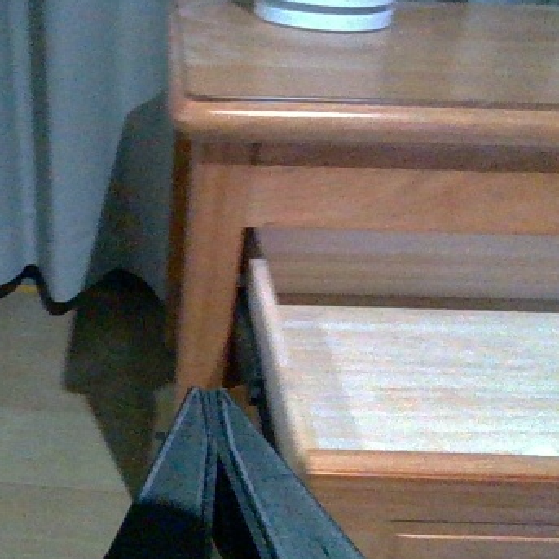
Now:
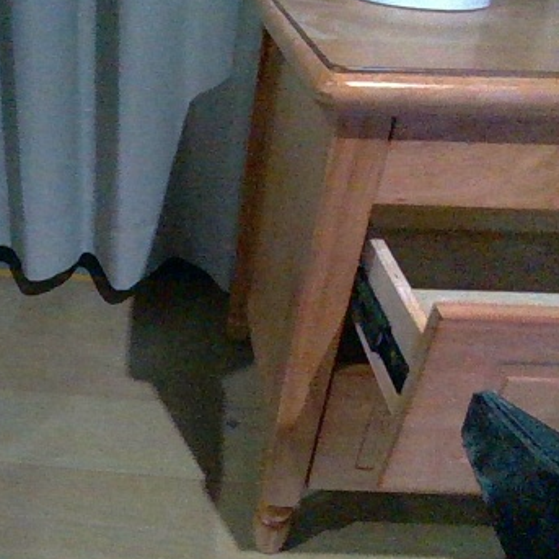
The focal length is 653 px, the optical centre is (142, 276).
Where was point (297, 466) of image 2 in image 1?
hidden
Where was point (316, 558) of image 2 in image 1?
out of view
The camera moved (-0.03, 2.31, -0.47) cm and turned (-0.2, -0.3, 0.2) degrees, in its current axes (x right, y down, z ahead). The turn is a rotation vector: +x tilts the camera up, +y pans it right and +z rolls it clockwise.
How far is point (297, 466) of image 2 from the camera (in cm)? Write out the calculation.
Match in image 1: hidden, so can't triangulate
Depth by eye ≈ 57.6 cm
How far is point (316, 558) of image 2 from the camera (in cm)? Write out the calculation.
Match in image 1: out of view, so can't triangulate
Depth by eye ≈ 64.6 cm
